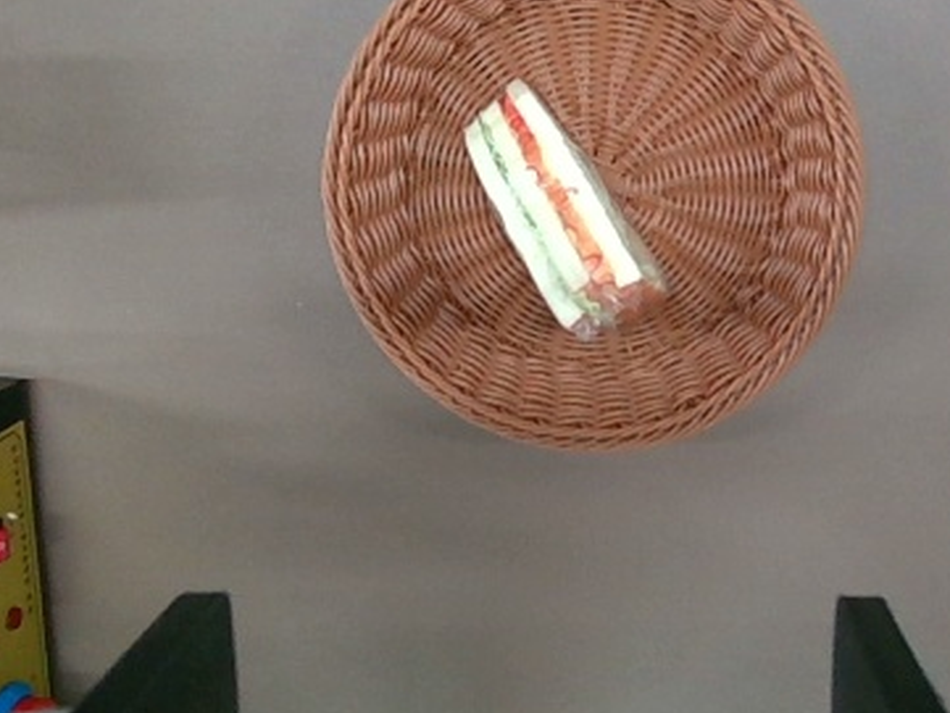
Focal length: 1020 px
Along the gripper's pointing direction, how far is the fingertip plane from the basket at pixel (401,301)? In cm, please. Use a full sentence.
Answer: The fingertips would draw even with the basket at pixel (401,301) after a forward move of 42.6 cm.
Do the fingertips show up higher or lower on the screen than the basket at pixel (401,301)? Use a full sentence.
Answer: In the camera image, the fingertips appear lower than the basket at pixel (401,301).
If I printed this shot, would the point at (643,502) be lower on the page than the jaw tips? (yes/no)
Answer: No.
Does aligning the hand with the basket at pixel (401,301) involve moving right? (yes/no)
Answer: no
